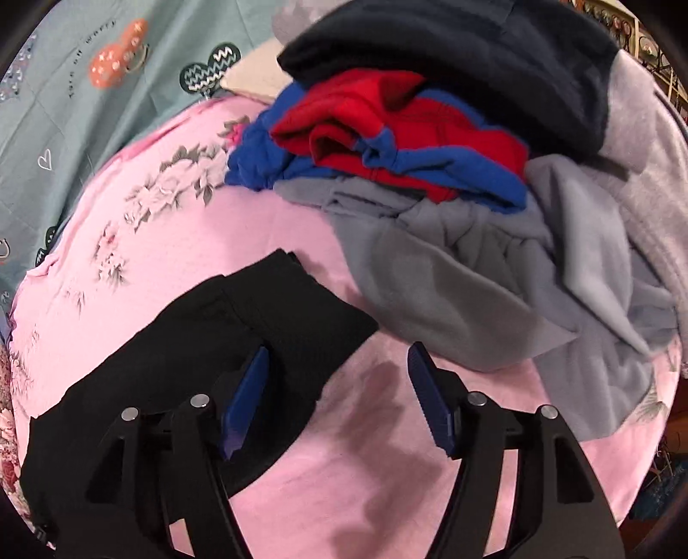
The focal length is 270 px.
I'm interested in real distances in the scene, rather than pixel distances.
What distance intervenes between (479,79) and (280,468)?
24.2 centimetres

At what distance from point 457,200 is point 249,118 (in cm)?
36.3

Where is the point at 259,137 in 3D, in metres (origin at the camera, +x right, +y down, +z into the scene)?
(-0.083, -0.145, 0.232)

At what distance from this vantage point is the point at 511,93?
0.092 meters

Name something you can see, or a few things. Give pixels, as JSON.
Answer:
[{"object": "pants", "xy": [241, 344]}, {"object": "teal patterned sheet", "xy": [86, 64]}]

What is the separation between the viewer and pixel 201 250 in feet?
0.733

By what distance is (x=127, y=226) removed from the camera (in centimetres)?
27.9

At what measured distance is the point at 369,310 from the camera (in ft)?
0.520

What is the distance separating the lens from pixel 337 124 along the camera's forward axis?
0.425ft

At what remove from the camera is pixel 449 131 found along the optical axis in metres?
0.123

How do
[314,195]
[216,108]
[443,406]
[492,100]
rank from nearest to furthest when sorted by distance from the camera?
[443,406] < [492,100] < [314,195] < [216,108]

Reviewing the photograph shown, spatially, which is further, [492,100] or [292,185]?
[292,185]

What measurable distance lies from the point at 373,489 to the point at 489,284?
0.404ft

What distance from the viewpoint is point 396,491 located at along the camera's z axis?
4.13 inches

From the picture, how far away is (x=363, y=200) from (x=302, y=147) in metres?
0.064

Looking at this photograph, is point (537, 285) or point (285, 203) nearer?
point (537, 285)

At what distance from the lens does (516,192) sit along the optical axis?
0.119 m

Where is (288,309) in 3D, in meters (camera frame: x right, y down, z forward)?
(-0.030, 0.017, 0.151)
